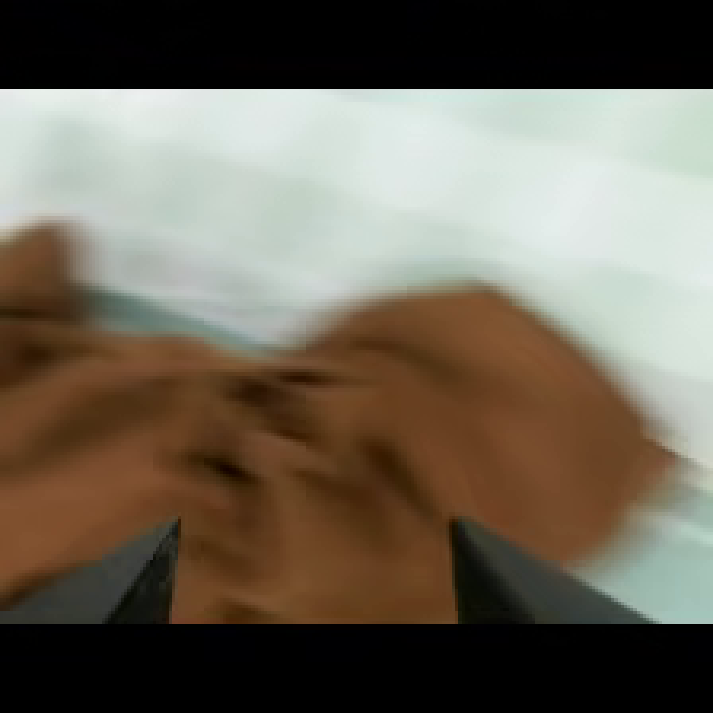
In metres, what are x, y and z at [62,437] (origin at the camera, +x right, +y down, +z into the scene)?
(-0.120, 0.020, 0.355)

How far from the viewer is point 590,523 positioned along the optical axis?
33.4 centimetres

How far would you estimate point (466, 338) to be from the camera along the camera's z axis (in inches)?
13.57

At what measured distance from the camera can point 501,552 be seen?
0.552ft

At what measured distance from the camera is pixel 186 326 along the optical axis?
1.358 feet

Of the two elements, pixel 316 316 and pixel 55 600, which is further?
pixel 316 316

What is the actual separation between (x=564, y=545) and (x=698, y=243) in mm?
142

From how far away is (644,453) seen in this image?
32.7cm

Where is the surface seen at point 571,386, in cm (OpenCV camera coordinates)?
(11.9, -0.4, 33.3)

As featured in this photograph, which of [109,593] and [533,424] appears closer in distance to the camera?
[109,593]

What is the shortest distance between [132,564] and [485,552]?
0.080 m

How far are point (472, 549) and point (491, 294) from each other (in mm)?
191

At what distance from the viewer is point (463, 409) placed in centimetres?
34.8

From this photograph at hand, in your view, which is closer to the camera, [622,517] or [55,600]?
[55,600]

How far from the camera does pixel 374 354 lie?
0.364m

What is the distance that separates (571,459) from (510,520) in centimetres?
3.9

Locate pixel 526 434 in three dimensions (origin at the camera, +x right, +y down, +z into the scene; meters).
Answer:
(0.101, 0.018, 0.338)

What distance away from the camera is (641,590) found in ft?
1.091

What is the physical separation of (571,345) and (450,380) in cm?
5.7

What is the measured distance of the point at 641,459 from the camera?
0.327m

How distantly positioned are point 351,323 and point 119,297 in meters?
0.150
